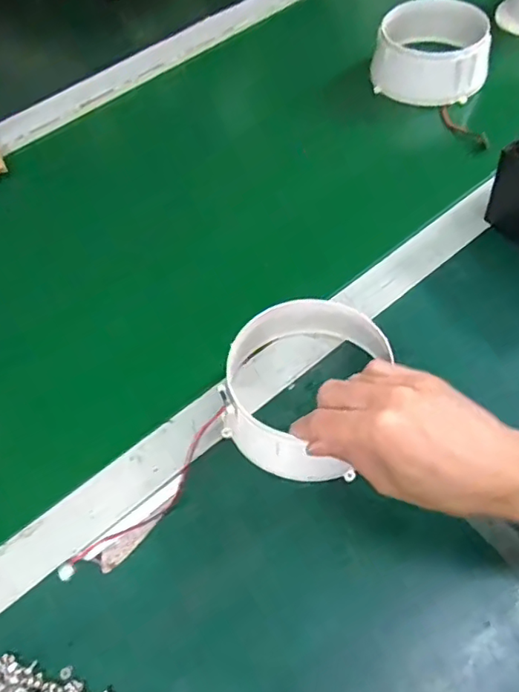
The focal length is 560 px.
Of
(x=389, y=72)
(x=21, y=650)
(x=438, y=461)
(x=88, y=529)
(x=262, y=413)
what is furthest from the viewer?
(x=389, y=72)

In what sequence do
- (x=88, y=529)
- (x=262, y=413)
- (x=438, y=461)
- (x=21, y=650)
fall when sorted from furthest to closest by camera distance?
(x=262, y=413) → (x=88, y=529) → (x=21, y=650) → (x=438, y=461)

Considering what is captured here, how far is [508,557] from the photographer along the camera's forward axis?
1.105 feet

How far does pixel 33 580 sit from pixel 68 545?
2.9 centimetres

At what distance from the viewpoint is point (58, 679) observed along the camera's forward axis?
315 mm

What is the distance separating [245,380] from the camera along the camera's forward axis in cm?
42.6

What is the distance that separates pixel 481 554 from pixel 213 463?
18.6 cm

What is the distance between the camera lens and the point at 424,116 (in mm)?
688

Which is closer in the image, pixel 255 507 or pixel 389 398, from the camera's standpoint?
pixel 389 398

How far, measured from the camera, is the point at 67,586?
1.139 feet

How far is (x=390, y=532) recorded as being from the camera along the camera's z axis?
35.1 cm

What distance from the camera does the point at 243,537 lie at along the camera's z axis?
0.354 meters

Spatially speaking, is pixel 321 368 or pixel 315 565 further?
pixel 321 368

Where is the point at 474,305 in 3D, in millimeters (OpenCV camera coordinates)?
(178, -32, 460)

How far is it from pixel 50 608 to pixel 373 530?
21.2 cm

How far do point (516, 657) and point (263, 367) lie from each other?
0.254m

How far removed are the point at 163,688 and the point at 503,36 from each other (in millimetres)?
780

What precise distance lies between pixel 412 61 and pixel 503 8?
22.1 cm

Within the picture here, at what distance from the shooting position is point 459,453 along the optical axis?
289 mm

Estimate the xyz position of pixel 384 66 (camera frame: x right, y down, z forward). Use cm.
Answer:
(13.7, -30.0, 63.3)

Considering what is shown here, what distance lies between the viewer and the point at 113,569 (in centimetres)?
35.1

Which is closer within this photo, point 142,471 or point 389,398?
point 389,398

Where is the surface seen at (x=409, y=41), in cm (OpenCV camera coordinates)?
(17.0, -34.0, 65.8)
